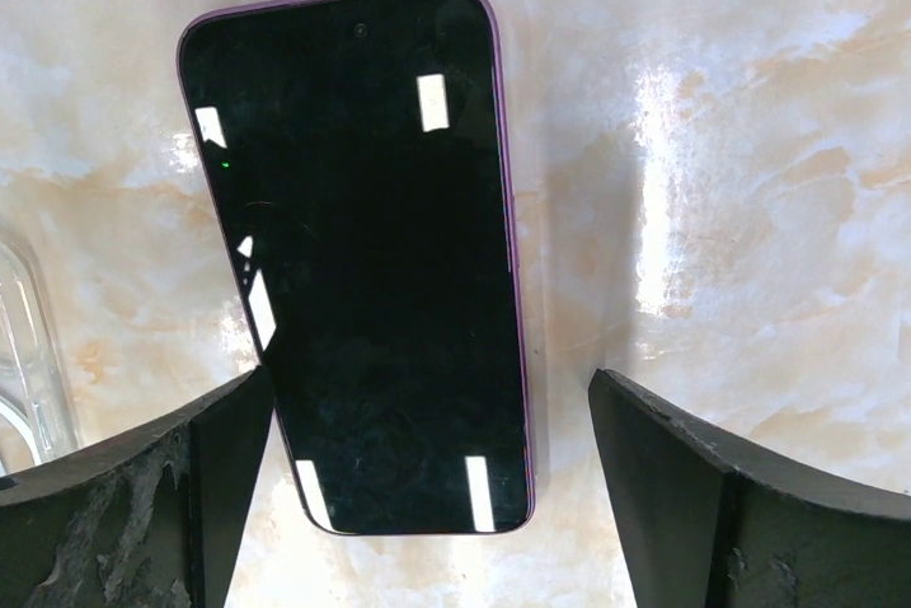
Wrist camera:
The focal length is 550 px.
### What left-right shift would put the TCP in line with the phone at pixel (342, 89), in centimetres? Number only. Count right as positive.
-1.8

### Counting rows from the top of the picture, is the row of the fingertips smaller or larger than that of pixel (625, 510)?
smaller

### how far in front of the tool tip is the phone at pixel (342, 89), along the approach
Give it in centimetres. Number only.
3.3

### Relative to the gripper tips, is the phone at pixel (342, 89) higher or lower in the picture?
higher

